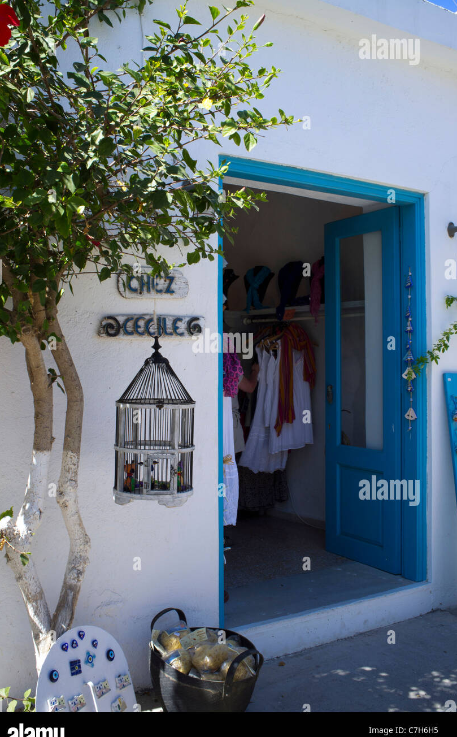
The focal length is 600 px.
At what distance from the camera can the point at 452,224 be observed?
4.21m

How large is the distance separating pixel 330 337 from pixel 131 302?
87.6 inches

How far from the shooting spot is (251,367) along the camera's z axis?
596cm

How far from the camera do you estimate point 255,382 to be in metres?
5.57

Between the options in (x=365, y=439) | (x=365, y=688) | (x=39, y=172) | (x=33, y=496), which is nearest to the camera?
(x=39, y=172)

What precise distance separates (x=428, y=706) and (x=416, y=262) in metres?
2.65

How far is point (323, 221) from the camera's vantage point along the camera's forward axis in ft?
18.5

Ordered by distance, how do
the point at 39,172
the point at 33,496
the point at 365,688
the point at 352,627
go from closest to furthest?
1. the point at 39,172
2. the point at 33,496
3. the point at 365,688
4. the point at 352,627

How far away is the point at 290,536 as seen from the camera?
5345 millimetres

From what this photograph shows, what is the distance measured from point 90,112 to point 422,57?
2.99 metres

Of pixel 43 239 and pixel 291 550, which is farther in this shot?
pixel 291 550

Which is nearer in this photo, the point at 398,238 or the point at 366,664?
the point at 366,664

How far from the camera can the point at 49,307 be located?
2.10 m

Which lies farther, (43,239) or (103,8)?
(103,8)

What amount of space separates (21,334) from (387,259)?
2.95 m

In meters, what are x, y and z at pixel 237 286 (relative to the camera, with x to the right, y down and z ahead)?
(0.10, -0.86, 6.37)

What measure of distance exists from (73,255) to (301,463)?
4.44 metres

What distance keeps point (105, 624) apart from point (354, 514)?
230 centimetres

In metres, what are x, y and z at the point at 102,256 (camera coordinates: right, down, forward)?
(-0.44, -0.40, 2.13)

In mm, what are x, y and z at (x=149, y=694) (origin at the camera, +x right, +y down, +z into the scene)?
(-381, 1568, 2904)

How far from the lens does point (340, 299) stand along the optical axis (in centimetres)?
473

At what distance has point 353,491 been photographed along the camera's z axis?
180 inches

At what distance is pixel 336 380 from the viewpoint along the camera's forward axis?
4.70 metres
